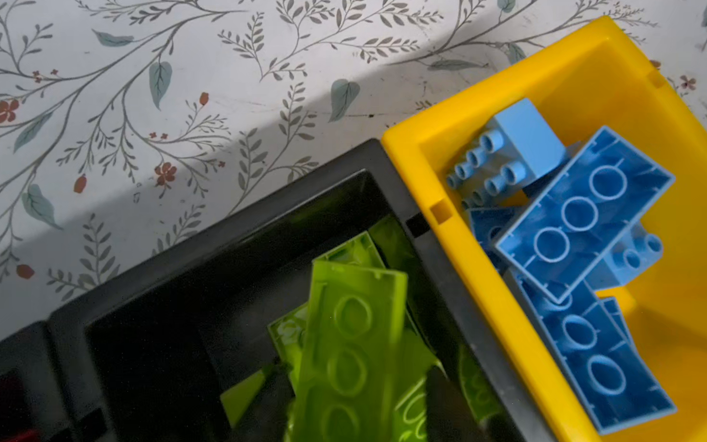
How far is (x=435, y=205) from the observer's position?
113 mm

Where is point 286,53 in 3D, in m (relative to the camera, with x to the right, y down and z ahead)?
(-0.045, -0.106, 0.212)

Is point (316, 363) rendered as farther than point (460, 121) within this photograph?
No

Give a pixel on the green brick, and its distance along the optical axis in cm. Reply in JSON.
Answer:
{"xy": [351, 372], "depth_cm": 9.3}

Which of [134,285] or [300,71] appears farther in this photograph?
[300,71]

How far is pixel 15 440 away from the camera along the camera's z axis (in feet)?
0.398

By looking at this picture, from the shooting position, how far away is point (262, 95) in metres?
0.205

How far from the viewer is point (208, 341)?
0.568 ft

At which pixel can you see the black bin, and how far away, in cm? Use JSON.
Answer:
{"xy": [217, 256], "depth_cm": 10.9}

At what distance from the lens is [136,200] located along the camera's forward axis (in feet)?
0.611

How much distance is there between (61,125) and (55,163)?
2.3cm

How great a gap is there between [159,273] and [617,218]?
6.58 inches

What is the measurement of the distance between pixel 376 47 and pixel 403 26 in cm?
2.6

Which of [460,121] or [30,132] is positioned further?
[30,132]

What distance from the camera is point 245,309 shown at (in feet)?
0.581

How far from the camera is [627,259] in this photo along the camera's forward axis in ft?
0.465

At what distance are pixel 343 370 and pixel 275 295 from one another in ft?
0.311

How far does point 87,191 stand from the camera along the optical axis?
0.186 meters

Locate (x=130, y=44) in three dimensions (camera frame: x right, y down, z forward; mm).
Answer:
(-147, -109, 206)
